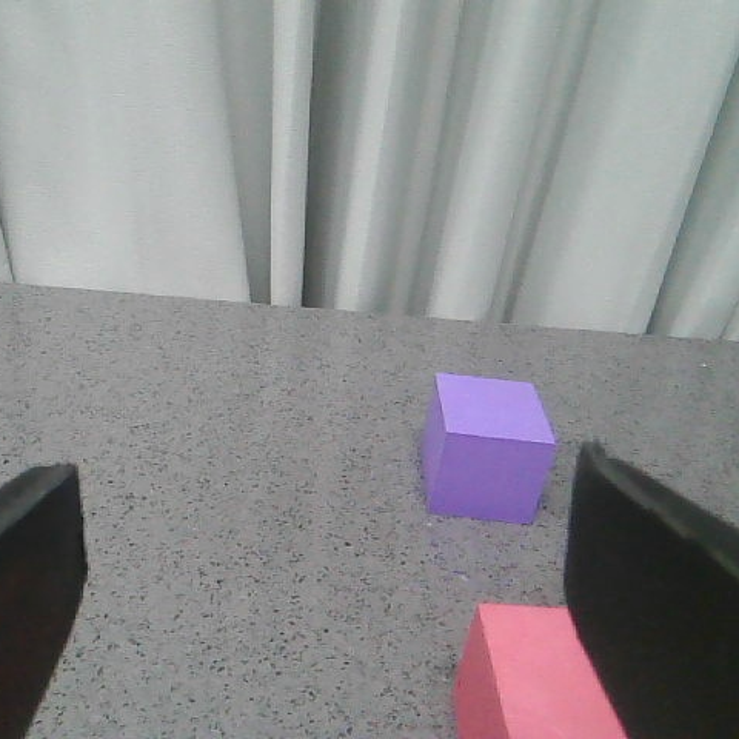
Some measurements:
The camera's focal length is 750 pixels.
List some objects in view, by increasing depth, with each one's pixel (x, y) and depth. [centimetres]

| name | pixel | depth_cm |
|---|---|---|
| red block | [524, 672] | 28.6 |
| purple block | [488, 451] | 41.6 |

